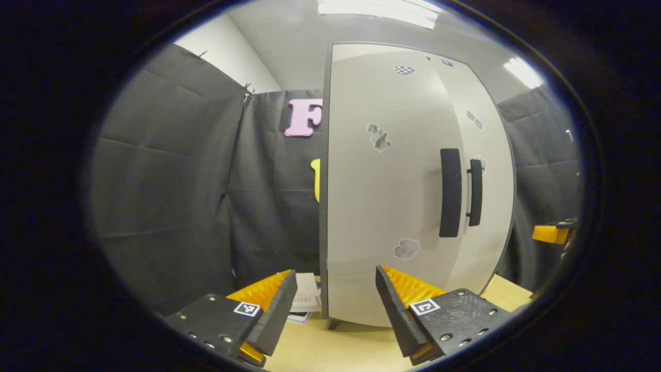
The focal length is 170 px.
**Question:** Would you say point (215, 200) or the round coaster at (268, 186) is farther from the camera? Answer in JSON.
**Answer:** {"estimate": null}

